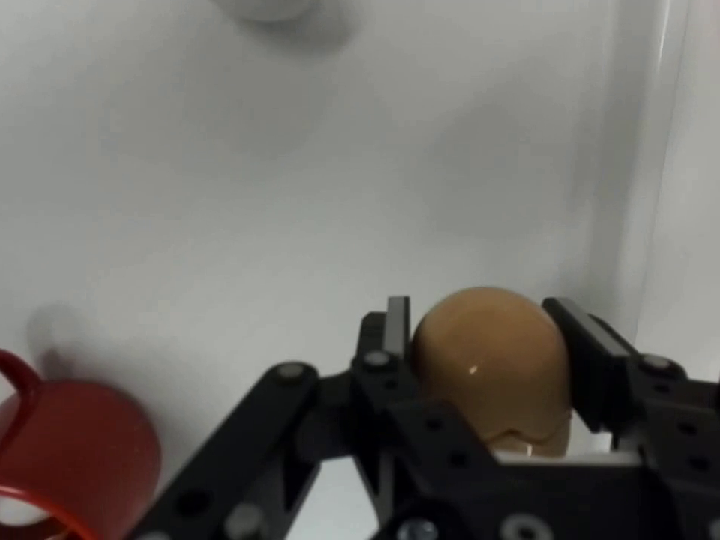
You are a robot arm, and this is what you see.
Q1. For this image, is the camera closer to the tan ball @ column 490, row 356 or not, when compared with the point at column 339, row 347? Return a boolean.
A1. true

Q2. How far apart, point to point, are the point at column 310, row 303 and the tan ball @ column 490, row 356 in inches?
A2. 5.1

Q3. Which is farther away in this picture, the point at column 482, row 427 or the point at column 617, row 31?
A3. point at column 617, row 31

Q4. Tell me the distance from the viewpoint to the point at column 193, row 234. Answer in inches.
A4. 9.5

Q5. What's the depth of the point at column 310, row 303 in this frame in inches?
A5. 10.1

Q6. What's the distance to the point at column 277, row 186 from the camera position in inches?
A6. 9.4

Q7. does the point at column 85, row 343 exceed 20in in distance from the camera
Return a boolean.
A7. false

